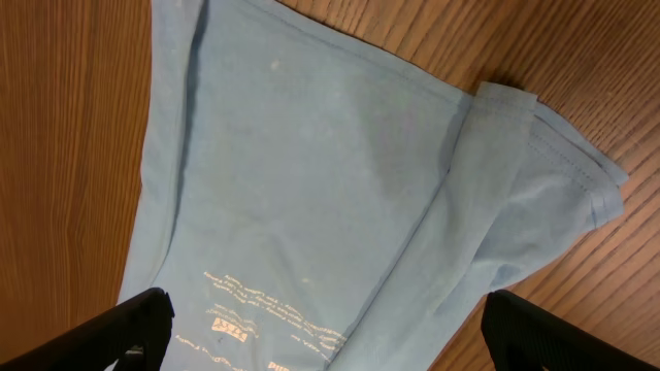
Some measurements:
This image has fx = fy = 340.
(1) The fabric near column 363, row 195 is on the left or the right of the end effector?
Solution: right
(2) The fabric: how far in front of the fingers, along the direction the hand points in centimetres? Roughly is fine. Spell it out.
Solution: sixteen centimetres
